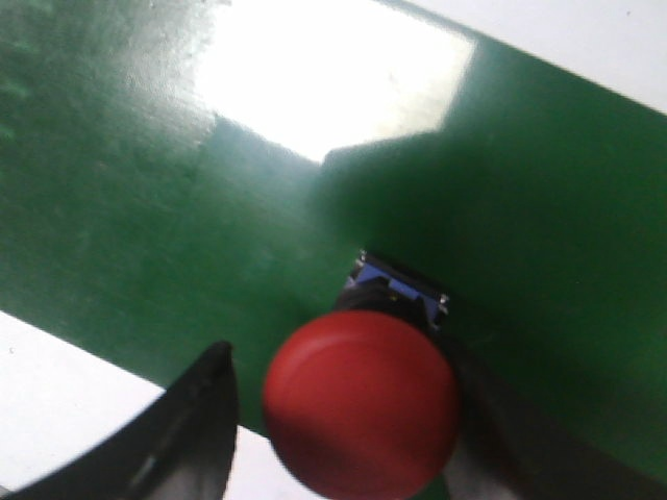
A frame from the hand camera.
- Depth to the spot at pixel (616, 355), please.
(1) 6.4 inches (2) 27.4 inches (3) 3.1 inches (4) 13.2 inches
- (1) 6.4 inches
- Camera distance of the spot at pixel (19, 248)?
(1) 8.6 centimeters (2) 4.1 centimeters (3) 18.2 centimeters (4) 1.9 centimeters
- (3) 18.2 centimeters
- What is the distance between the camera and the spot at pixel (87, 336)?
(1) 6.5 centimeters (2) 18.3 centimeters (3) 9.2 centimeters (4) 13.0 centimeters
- (2) 18.3 centimeters
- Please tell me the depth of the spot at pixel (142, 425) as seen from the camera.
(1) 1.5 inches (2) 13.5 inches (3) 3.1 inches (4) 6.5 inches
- (3) 3.1 inches
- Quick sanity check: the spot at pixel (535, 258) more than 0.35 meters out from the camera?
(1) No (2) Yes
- (1) No
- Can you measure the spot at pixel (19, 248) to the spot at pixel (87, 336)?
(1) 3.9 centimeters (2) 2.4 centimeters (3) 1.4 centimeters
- (1) 3.9 centimeters
